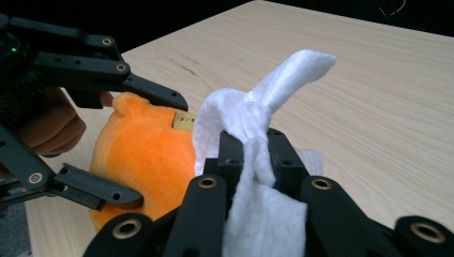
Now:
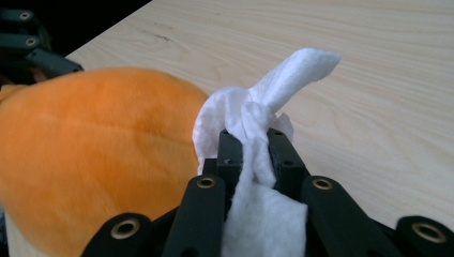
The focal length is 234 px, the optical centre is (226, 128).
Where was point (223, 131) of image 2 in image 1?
moved
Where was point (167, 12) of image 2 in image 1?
[194, 46]
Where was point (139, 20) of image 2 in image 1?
[166, 47]
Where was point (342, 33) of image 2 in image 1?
[350, 105]
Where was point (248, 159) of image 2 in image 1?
moved
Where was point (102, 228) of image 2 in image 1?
on the gripper
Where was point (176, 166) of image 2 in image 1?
hidden
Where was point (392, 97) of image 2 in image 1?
[389, 172]
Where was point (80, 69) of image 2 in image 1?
moved
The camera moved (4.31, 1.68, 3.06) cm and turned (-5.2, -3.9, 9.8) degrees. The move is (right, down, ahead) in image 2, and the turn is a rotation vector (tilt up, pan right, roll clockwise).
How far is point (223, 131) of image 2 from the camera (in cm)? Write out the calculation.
Match in image 1: it moved, so can't triangulate
Depth: about 10.2 cm
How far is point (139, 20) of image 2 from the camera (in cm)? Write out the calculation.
Match in image 1: (166, 47)
Lens distortion: small
Corrected for the turn = (166, 47) rotated by (5.2, 3.9, -9.8) degrees = (166, 35)
Disparity in x = 166 - 139 = 27 px
Pixels from centre = 166 - 226 = -60 px
Depth = (focal length * move right - pixels from centre * move ahead) / disparity = (234 * 4.31 - (-60) * 3.06) / 27 = (1008.54 - (-183.6)) / 27 = 1192.14 / 27 = 44.2 cm
